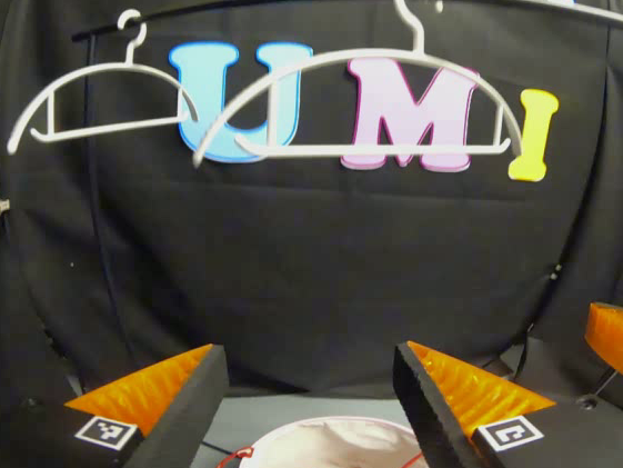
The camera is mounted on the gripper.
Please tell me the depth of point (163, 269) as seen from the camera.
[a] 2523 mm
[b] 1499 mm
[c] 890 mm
c
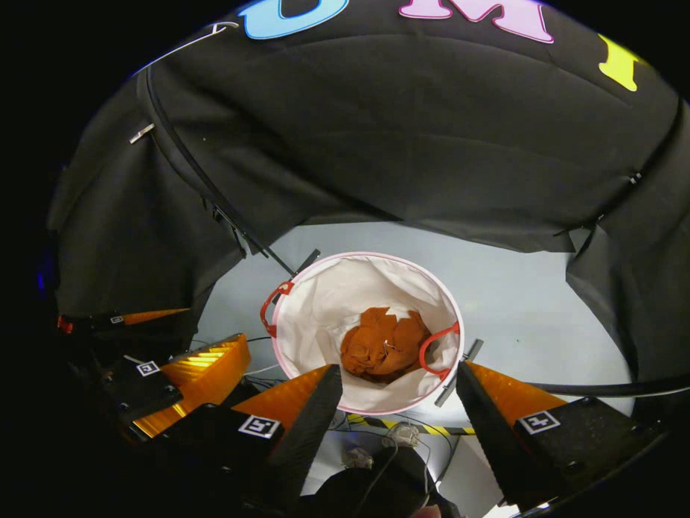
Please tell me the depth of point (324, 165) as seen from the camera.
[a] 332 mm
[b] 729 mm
b
